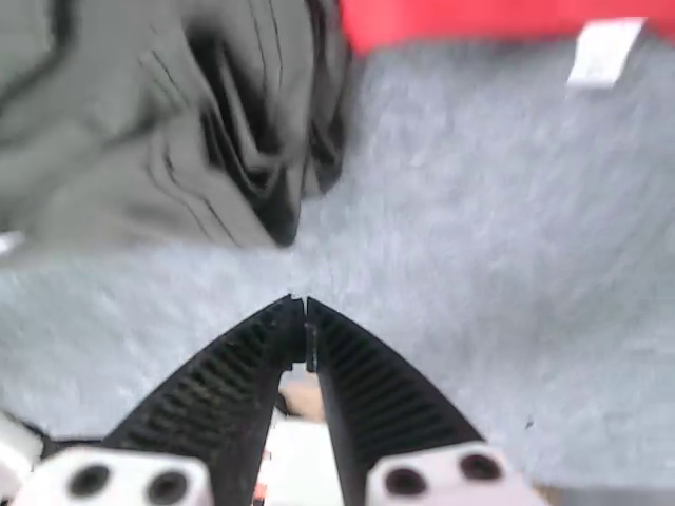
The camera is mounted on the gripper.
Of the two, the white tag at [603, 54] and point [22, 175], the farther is point [22, 175].
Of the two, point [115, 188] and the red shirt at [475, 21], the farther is point [115, 188].
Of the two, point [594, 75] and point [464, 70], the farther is point [464, 70].
